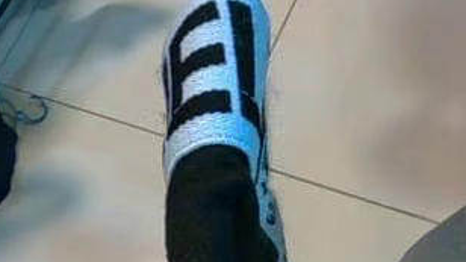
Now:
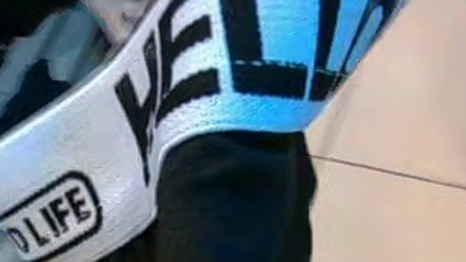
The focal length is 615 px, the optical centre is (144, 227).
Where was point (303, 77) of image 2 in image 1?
moved
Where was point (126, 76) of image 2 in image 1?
moved
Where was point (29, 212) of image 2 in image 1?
moved
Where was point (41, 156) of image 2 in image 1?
moved
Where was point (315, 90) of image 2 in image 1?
moved
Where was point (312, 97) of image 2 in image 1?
moved
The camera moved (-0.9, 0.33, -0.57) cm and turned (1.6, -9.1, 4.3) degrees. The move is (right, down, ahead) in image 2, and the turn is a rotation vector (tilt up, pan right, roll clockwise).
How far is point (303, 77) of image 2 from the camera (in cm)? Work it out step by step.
Same point in image 1: it moved, so can't triangulate
Depth: about 9.2 cm
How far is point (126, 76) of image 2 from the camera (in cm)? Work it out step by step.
Same point in image 1: it moved, so can't triangulate
Depth: about 14.4 cm
